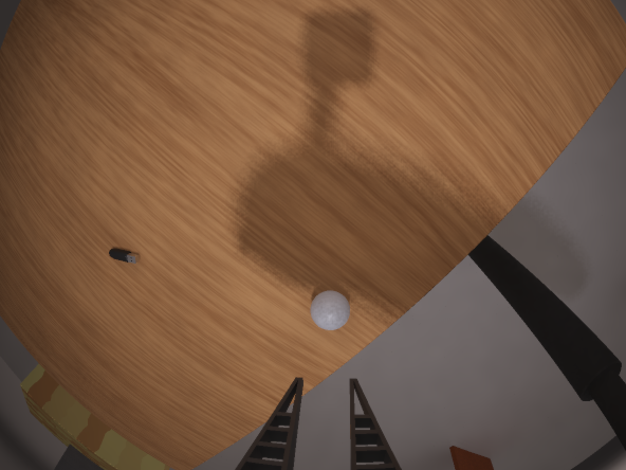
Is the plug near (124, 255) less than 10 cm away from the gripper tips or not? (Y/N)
N
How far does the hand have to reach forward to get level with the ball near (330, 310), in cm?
10.0 cm
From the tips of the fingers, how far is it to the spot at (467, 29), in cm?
26.2 cm
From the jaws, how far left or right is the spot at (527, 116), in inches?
right: 6.4 in
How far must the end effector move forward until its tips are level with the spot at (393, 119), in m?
0.132 m
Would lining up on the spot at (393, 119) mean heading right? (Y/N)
Y
